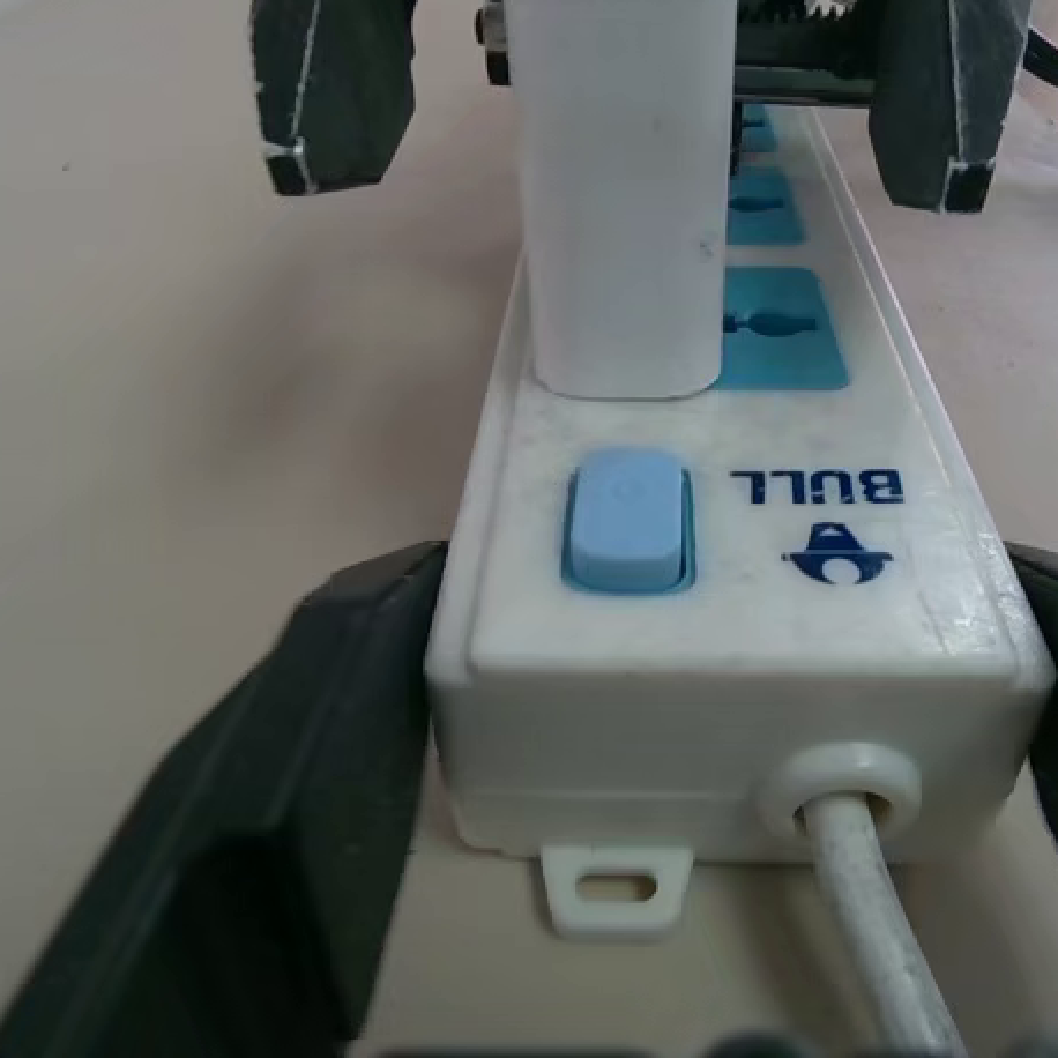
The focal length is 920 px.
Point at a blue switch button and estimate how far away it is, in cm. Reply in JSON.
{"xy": [629, 525], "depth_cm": 9.2}
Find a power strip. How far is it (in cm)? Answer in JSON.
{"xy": [814, 629], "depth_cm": 8.6}
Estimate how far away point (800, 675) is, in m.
0.083
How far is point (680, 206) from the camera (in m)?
0.099
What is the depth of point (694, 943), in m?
0.098
